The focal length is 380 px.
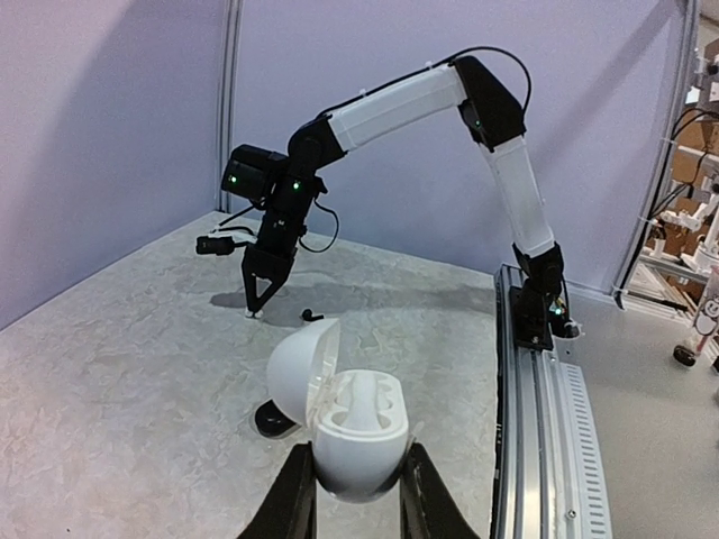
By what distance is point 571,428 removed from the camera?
40.8 cm

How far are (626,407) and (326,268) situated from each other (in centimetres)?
57.5

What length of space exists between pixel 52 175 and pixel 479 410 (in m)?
0.729

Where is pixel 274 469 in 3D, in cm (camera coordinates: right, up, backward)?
(-8.0, -20.2, -33.4)

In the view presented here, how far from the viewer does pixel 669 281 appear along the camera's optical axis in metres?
0.954

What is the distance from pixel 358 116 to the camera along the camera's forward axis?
18.01 inches

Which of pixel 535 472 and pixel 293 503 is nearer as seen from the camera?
pixel 293 503

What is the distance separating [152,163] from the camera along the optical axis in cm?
70.8

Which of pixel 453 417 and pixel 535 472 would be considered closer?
pixel 535 472

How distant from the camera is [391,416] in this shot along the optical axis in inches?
3.40

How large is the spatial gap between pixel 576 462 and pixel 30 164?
86.3 centimetres

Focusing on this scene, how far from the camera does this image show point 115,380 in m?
0.394

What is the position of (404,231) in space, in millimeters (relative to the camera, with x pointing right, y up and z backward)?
(111, 74, -873)

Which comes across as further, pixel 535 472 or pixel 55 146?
pixel 55 146

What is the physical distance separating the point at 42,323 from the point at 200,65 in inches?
25.29

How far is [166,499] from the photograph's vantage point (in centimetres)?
27.8

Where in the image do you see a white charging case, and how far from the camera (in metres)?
(357, 432), 0.080 metres

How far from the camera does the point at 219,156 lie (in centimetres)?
93.4
